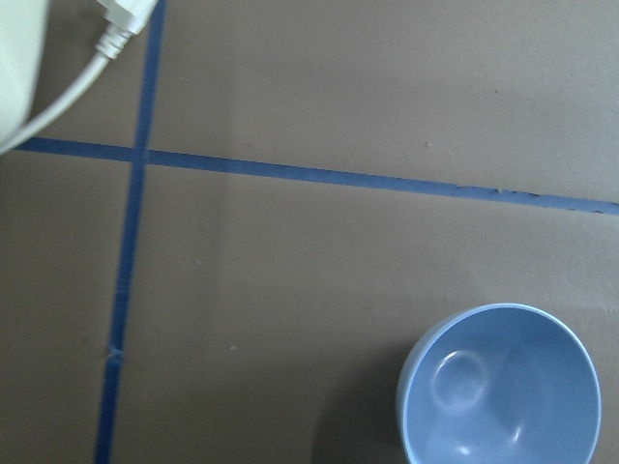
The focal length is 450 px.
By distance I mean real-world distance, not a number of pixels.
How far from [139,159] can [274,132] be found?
79 millimetres

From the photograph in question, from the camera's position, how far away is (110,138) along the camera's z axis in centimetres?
25.8

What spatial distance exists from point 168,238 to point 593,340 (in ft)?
0.88

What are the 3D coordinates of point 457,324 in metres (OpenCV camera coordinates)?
(0.087, 0.053, 0.266)

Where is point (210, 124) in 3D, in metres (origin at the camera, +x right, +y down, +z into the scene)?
(-0.059, -0.065, 0.266)

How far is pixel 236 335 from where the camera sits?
258 mm

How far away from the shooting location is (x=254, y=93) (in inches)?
10.67

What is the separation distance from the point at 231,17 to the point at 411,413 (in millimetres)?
259

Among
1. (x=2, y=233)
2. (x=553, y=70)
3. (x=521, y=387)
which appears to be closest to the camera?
(x=2, y=233)

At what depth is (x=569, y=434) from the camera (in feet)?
0.87

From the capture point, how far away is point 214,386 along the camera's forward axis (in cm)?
25.4

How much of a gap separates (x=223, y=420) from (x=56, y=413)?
0.09 meters

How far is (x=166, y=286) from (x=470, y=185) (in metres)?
0.19

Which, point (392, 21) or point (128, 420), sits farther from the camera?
point (392, 21)

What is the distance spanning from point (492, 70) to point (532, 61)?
2.9 centimetres

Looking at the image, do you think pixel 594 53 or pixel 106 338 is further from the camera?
pixel 594 53

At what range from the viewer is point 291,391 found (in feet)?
0.85

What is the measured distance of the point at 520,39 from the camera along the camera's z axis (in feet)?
0.97

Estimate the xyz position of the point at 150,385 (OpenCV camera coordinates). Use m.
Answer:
(-0.089, 0.084, 0.251)

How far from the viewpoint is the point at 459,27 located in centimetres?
29.2

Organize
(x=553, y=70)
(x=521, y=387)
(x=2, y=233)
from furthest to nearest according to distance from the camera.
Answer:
(x=553, y=70) → (x=521, y=387) → (x=2, y=233)

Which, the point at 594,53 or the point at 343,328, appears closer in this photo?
the point at 343,328

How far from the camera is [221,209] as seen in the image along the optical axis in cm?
26.3
